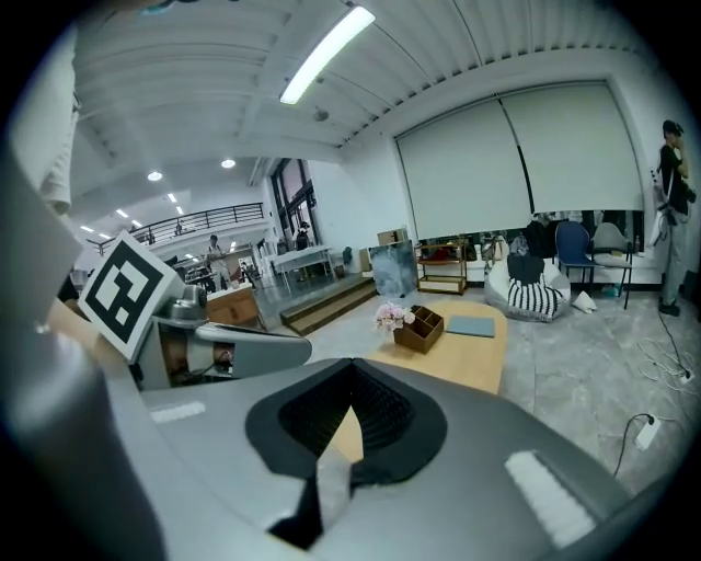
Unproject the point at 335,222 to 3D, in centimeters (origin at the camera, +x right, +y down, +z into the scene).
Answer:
(-36.8, -122.8, 358.5)

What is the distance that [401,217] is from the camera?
2.442 m

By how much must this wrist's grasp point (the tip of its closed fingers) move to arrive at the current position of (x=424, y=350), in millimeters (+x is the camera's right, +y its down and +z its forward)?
(295, 235, 492)

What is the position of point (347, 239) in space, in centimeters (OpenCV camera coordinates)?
(-9.4, -82.0, 346.8)

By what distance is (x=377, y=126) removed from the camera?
6.846 ft

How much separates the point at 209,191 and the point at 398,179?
7.043 meters

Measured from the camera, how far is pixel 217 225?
5.239 meters

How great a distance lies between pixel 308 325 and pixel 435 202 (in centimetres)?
240.8

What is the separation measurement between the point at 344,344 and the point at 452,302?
3.362 feet

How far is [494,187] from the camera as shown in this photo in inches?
59.05

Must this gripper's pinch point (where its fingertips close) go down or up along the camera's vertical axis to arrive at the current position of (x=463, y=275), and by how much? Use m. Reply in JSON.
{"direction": "up", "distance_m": 0.082}

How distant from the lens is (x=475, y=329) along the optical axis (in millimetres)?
617

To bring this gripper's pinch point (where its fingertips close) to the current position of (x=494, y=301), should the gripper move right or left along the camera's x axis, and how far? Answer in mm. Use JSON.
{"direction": "right", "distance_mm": 1400}

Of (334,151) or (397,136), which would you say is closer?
(397,136)

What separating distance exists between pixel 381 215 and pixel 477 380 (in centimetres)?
268.8

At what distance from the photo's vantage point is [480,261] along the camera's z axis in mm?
1804

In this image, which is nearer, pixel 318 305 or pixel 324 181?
pixel 318 305

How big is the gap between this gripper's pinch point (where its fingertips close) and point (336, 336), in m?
1.671

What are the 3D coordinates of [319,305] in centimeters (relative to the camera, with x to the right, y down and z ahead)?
(-46.7, 38.9, 230.3)

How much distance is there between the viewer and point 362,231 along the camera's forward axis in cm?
311.8

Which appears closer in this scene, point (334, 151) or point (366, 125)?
point (366, 125)

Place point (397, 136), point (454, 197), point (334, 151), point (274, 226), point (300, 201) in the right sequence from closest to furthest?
point (454, 197)
point (397, 136)
point (334, 151)
point (300, 201)
point (274, 226)

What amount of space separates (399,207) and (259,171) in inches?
240.82

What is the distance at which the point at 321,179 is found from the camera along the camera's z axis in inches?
136.38

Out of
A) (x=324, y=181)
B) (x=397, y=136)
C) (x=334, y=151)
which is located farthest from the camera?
(x=324, y=181)

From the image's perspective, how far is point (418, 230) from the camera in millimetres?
2462

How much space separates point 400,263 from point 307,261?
194.3 centimetres
